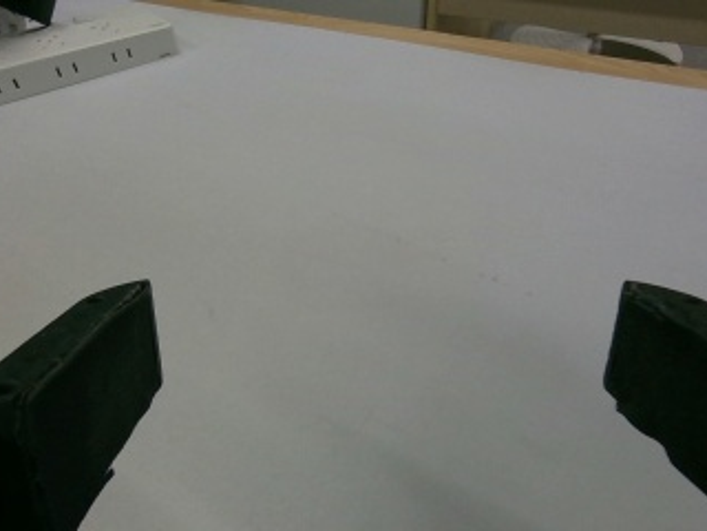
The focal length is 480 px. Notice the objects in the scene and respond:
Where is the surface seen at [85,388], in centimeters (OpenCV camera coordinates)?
(-3.9, 1.8, 6.8)

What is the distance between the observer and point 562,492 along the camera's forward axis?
140 mm

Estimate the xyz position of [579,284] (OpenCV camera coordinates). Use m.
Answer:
(0.092, 0.008, 0.199)

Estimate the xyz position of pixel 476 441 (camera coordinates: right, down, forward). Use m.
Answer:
(0.038, 0.055, 0.151)

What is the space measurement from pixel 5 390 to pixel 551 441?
14.6 centimetres

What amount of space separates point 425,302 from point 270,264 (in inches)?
2.74

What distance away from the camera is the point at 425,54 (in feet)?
1.27

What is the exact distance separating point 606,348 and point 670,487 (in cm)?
4.9

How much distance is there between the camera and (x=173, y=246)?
22.2cm

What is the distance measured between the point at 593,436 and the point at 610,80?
283 mm

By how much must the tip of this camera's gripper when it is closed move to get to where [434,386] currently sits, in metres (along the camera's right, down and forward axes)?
(0.023, 0.033, 0.053)

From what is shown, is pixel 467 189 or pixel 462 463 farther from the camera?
pixel 467 189

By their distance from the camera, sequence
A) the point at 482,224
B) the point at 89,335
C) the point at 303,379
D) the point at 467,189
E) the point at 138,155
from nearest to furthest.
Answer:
1. the point at 89,335
2. the point at 303,379
3. the point at 482,224
4. the point at 467,189
5. the point at 138,155

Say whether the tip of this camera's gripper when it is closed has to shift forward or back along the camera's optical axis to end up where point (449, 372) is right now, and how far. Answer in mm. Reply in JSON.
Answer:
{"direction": "forward", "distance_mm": 57}

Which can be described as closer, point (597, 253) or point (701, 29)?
point (597, 253)

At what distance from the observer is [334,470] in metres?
0.14

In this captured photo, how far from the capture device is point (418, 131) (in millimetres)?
295

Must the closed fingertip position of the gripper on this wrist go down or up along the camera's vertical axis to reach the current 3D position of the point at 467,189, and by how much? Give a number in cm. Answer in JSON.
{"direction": "up", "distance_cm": 4.8}

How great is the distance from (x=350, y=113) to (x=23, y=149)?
0.690ft

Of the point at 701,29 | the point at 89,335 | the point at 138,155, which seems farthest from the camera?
the point at 701,29

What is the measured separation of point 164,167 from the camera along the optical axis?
27.4 centimetres

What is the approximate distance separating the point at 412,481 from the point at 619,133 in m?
0.24

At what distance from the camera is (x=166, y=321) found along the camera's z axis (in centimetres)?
18.9

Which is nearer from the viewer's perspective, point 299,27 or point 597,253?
point 597,253

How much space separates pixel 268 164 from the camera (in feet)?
0.89

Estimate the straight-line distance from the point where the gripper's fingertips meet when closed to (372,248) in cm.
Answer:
10.6

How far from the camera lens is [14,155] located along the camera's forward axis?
0.951 feet
